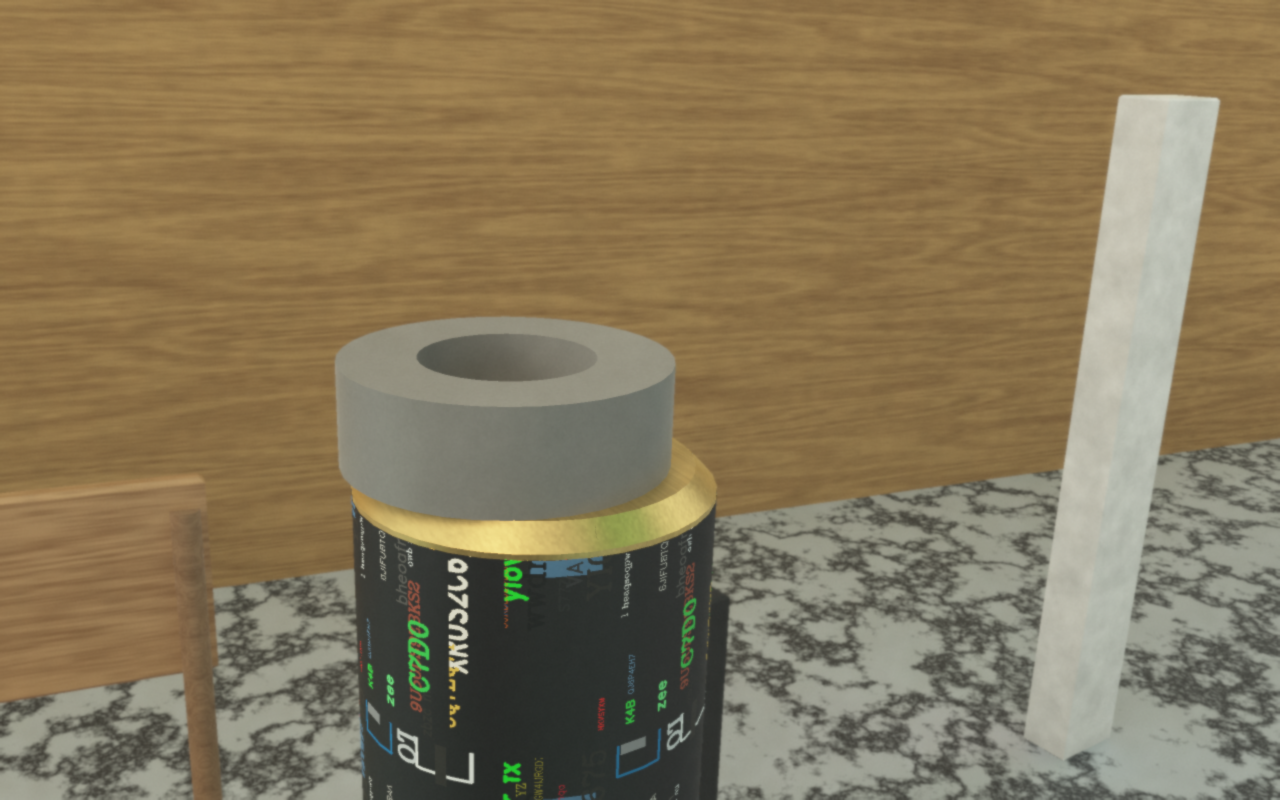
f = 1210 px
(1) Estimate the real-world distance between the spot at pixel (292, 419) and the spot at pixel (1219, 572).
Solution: Around 2.32 m, point to point.
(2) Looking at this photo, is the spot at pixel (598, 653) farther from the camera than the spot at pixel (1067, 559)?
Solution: No.
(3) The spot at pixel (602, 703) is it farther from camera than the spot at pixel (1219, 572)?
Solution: No.
